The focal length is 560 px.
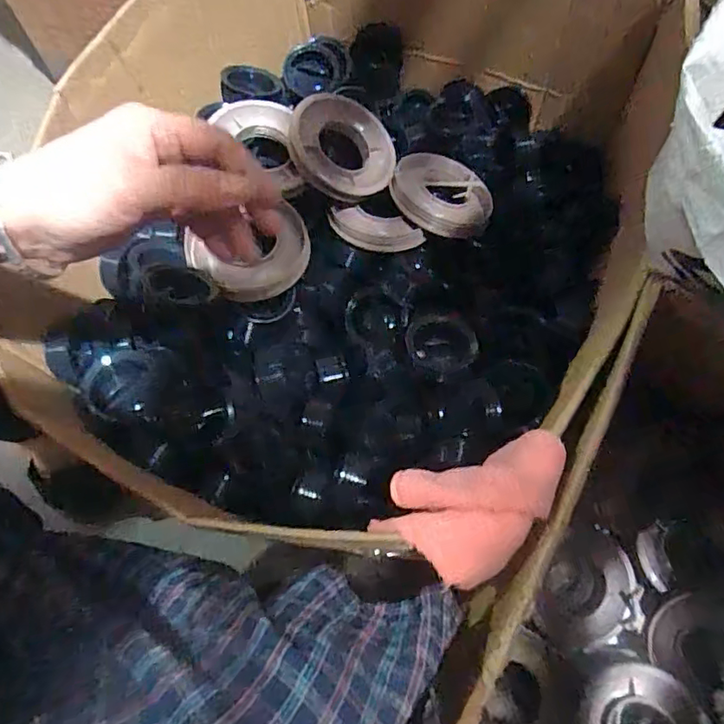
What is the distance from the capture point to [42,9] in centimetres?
84.1

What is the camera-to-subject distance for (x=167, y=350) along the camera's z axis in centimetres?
55.5

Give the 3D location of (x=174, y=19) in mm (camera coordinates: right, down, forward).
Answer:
(-193, -353, 601)

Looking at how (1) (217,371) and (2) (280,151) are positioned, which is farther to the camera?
(2) (280,151)

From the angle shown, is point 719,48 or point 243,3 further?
point 243,3

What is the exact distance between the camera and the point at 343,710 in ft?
0.834

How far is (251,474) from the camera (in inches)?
20.22

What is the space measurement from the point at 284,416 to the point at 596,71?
1.810ft

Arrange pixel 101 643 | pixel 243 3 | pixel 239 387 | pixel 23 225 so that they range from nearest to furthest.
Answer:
pixel 23 225 < pixel 101 643 < pixel 239 387 < pixel 243 3

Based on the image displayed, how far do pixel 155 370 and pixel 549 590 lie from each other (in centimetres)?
49.2

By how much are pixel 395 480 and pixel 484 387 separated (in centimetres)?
16.2

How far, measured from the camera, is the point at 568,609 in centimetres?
62.3

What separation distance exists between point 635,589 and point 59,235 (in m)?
0.636

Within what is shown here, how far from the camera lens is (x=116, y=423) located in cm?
51.6

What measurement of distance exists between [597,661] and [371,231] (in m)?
0.541

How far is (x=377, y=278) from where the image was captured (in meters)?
0.633

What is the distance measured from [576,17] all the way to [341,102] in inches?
11.24

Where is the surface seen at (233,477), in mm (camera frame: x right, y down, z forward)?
(-115, 104, 512)

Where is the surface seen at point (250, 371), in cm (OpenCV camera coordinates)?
(-10.8, 0.9, 56.0)

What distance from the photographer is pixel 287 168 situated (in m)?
0.641

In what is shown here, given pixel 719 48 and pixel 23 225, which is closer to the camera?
pixel 719 48

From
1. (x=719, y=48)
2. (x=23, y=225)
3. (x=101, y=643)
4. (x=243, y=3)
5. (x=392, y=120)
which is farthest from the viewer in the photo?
(x=392, y=120)

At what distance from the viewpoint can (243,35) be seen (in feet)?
2.270
